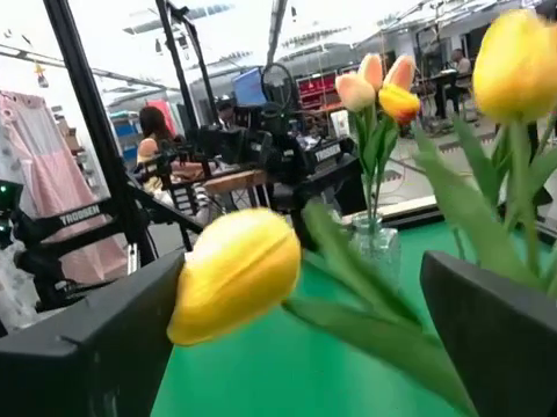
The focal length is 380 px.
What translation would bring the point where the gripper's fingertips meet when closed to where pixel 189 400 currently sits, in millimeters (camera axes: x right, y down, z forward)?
(-115, 215, 343)

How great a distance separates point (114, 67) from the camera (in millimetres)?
4953

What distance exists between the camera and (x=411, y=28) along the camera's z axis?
5.227m

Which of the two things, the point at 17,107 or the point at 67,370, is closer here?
the point at 67,370

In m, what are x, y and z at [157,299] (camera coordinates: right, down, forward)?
(-0.028, 0.021, 0.085)

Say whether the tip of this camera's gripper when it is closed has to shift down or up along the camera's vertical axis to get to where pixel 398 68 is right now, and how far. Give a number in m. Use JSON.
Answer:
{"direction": "up", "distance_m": 0.171}

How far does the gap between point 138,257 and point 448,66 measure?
561.1cm

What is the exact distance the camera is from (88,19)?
15.593ft

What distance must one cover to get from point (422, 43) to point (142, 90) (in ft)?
12.934

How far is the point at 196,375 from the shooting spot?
49.3 cm

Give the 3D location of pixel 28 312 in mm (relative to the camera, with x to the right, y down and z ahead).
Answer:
(-1856, 772, 2721)

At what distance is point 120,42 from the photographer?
4873 millimetres

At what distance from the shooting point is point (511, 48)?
15.6 cm

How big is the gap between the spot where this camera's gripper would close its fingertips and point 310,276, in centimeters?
59.7

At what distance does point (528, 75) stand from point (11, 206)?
0.945 metres

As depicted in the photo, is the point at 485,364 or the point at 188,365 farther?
the point at 188,365

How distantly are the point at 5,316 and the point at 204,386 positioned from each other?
2.867 metres

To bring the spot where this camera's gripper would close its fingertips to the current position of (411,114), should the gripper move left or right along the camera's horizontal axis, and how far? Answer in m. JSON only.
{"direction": "right", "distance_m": 0.130}

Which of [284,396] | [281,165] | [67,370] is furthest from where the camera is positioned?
[281,165]

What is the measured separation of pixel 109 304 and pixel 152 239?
0.829 m

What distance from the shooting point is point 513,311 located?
7.3cm

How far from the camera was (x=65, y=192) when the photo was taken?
11.110ft

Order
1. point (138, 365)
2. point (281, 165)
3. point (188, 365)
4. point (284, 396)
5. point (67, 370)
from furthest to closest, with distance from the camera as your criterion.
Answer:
1. point (281, 165)
2. point (188, 365)
3. point (284, 396)
4. point (138, 365)
5. point (67, 370)

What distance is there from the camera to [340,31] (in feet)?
17.127

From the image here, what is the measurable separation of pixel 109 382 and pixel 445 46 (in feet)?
20.054

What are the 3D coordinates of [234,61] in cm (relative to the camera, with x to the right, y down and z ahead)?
(-60.2, -202.3, 515.6)

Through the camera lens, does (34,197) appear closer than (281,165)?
No
